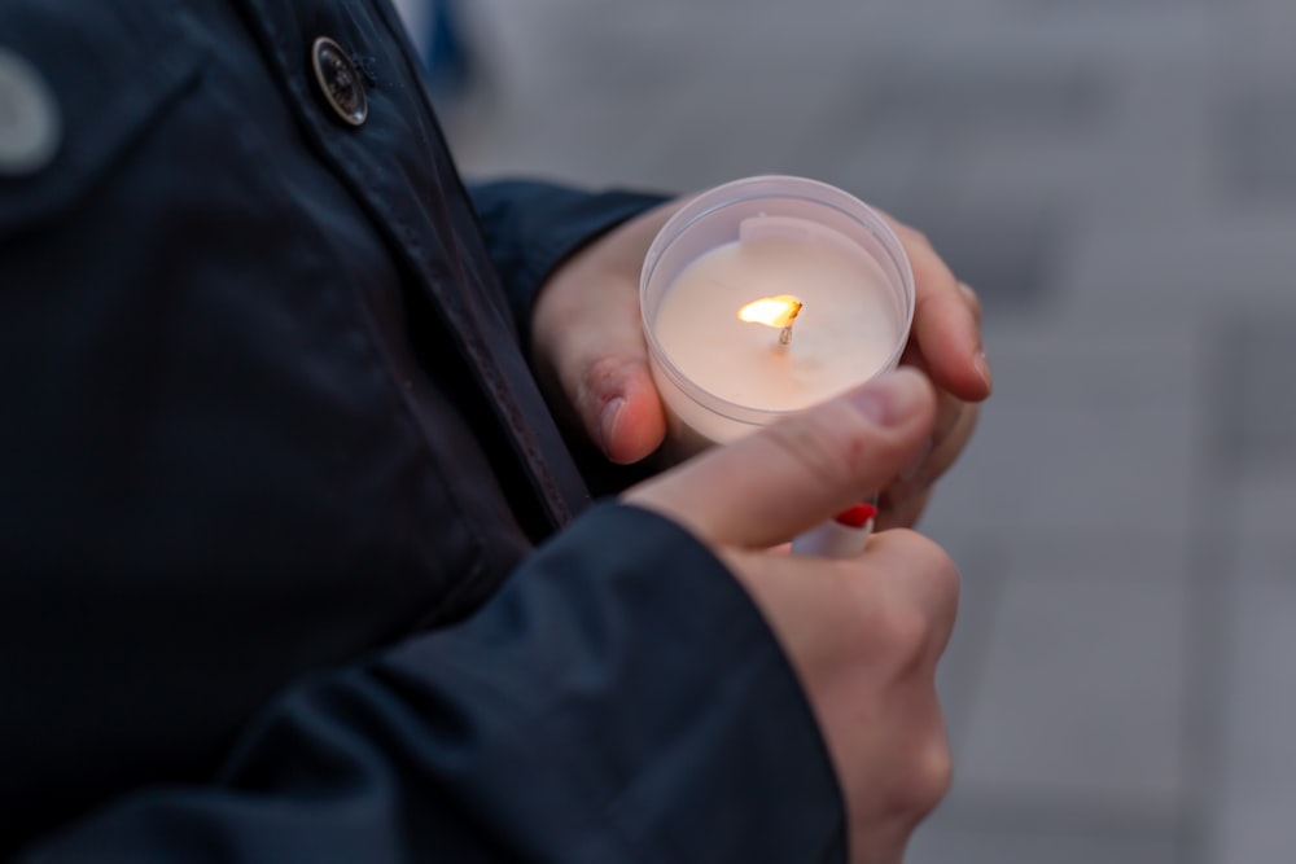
[request] For the lit candle at pixel (770, 306) and the jacket button at pixel (338, 82), whose distance to the camera is larger? Reply in plain English.
[reply] The lit candle is the farther one.
[request] Find the depth of the spot at pixel (367, 566). No need to be exact. Reply in plain English.
[reply] Around 34 centimetres.
[request] Distance of the spot at pixel (119, 693) from the lens? No need to be exact. Reply in plain English.
[reply] 32 centimetres, roughly.
[request] For this image, determine the depth of the spot at pixel (232, 33). No need to be exact. Reply in plain English.
[reply] The camera is 35 centimetres from the spot at pixel (232, 33).
[request] depth from camera for the spot at pixel (110, 565)
No need to be exact. Reply in plain English.
[reply] 31 centimetres from the camera.
[request] Between the spot at pixel (232, 33) and the lit candle at pixel (770, 306), how far is it? No need to be exact. Reply in plain English.
[reply] approx 14 centimetres
